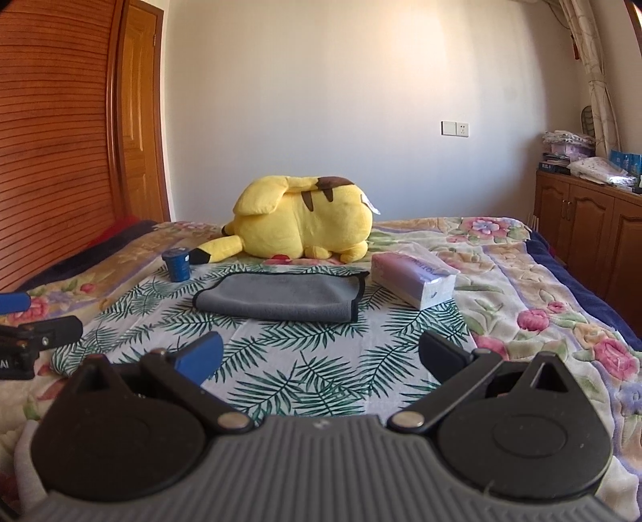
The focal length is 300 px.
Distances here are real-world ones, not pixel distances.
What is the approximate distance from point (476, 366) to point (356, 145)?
1751 millimetres

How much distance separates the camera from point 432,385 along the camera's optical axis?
32.6cm

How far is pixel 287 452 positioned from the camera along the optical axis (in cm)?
4.7

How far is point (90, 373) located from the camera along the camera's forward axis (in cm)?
6.6

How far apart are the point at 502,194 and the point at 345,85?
1173 mm

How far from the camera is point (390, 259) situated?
562 millimetres

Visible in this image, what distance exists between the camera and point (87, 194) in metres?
0.764

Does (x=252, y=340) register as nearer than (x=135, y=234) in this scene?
Yes

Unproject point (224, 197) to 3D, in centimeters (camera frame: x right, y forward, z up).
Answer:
(-66.9, 191.4, 45.1)

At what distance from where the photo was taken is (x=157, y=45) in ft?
4.787

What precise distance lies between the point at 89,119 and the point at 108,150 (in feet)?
0.494

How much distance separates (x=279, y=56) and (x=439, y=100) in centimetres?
101.6

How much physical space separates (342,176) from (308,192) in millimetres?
1013

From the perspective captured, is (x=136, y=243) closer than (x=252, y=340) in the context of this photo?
No

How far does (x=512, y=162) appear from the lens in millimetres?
1500

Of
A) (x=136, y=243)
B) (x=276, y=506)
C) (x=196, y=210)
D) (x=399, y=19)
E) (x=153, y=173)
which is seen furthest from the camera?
(x=196, y=210)

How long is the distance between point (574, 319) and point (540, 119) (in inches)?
64.56

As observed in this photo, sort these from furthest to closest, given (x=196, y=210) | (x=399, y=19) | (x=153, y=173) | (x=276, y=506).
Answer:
(x=196, y=210), (x=153, y=173), (x=399, y=19), (x=276, y=506)

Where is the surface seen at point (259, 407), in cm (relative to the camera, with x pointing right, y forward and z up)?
(-7.1, 30.0, -16.1)

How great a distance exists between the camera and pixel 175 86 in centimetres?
165.0

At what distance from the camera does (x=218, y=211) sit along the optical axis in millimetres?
1961

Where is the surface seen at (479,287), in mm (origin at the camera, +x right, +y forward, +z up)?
(345, 589, -53)

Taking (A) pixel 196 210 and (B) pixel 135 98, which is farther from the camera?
(A) pixel 196 210
